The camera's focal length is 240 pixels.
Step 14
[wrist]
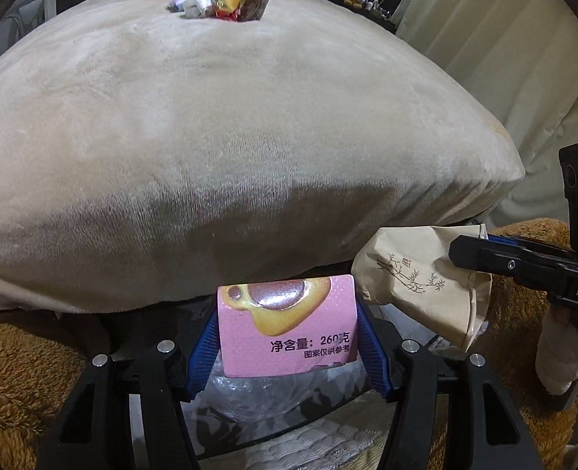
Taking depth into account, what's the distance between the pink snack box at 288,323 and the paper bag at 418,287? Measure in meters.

roughly 0.077 m

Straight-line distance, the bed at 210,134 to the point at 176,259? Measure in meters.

roughly 0.086 m

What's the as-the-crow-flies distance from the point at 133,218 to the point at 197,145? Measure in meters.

roughly 0.053 m

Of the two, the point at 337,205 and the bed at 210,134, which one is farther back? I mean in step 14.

the point at 337,205

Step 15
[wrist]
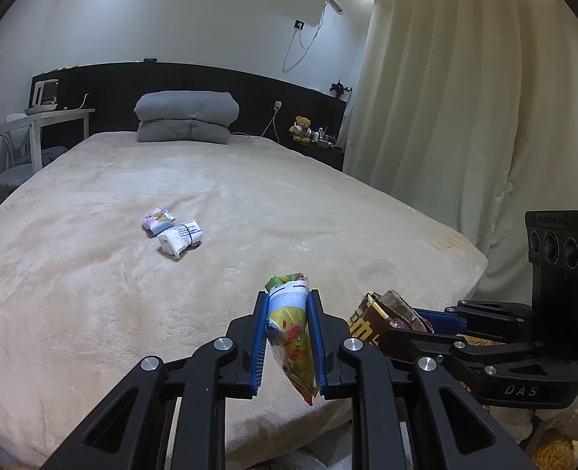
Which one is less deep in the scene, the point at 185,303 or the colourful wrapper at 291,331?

the colourful wrapper at 291,331

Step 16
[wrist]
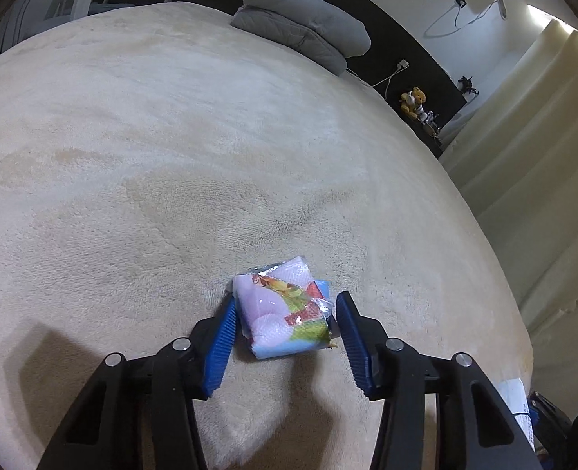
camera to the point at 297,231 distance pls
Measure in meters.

roughly 0.155 m

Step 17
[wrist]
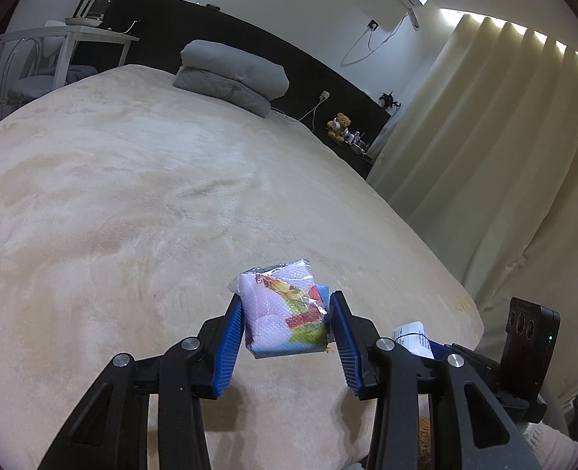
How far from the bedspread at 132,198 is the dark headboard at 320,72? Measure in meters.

roughly 1.975 m

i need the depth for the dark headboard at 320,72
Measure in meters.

roughly 1.676 m

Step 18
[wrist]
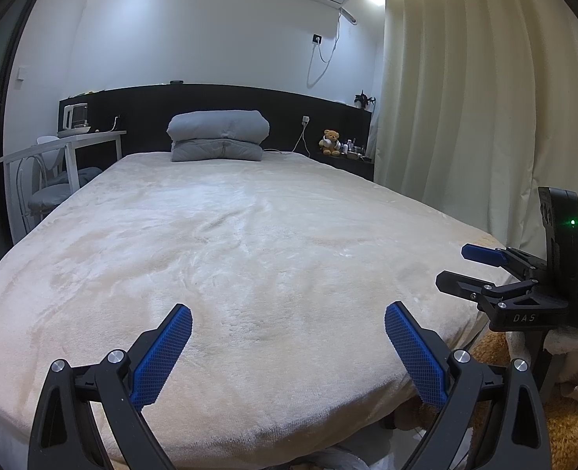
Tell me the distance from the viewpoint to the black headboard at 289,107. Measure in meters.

roughly 1.964 m

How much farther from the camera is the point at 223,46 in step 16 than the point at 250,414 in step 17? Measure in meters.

0.239 m

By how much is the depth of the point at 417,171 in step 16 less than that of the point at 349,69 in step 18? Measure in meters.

1.542 m

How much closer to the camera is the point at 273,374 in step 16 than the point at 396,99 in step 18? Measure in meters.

1.679 m

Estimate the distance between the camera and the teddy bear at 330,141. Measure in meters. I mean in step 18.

roughly 2.144 m

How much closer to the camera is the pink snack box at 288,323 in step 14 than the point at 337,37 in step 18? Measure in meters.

1.736 m

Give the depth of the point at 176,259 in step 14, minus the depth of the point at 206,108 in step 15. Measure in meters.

-1.165 m

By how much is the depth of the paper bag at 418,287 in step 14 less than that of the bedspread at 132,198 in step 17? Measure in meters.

0.144 m

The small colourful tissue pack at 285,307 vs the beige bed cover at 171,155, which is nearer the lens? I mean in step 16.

the small colourful tissue pack

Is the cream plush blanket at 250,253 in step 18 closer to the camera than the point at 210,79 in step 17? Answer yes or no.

yes

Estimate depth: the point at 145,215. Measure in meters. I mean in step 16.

roughly 0.103 m

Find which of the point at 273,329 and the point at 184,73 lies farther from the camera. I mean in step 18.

the point at 184,73

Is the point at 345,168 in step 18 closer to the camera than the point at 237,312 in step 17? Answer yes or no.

no

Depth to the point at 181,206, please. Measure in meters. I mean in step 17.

roughly 0.309 m

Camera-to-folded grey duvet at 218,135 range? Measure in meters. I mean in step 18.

roughly 1.432 m

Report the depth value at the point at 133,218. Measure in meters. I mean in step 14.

roughly 0.111 m

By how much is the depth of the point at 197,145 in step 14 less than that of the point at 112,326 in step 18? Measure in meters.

0.083 m

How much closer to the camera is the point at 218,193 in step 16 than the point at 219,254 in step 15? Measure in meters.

0.218 m

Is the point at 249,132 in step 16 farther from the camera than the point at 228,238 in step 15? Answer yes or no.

no

